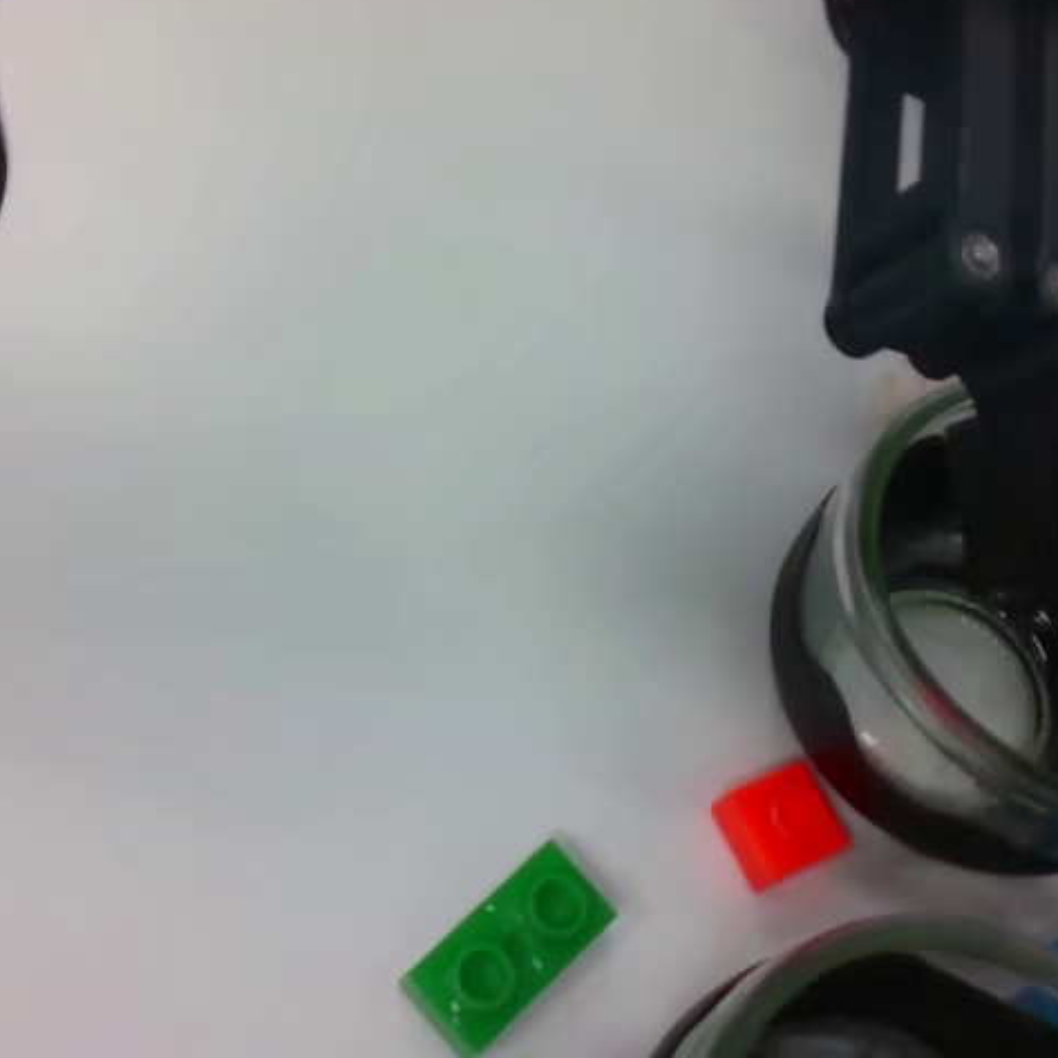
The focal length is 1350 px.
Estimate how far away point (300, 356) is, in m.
0.267
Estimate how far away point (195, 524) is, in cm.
24.7
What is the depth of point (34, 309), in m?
0.265
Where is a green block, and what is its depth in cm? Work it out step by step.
Position in the image: (508, 942)
Endpoints: (474, 911), (546, 987)
Size in the image = sqrt((546 - 474)^2 + (987 - 911)^2) = 105 px
Real size: about 1.6 cm
Distance from the camera = focal length * real size / size in the image = 1350 * 1.6 / 105 = 20.6 cm
